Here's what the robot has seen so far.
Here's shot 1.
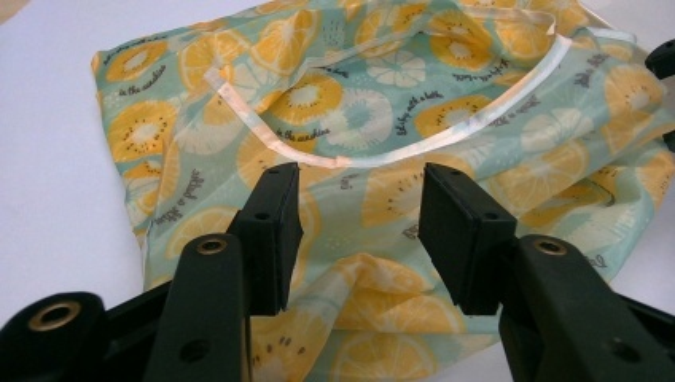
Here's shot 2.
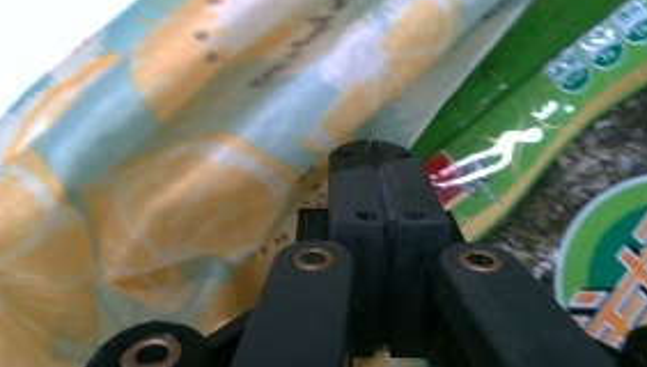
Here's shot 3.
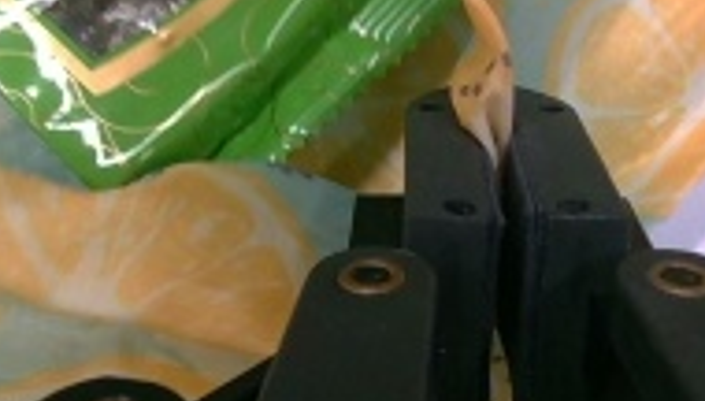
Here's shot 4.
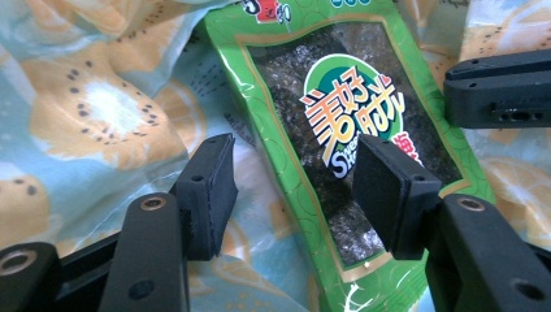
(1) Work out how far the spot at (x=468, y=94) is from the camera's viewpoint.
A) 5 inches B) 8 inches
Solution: A
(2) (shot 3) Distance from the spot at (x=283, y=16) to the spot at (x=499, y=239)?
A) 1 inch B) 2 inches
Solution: B
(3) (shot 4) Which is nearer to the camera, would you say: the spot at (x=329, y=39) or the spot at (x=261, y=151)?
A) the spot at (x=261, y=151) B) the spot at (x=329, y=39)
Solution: A
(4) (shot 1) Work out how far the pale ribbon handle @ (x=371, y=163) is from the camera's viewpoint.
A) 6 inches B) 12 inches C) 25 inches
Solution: A
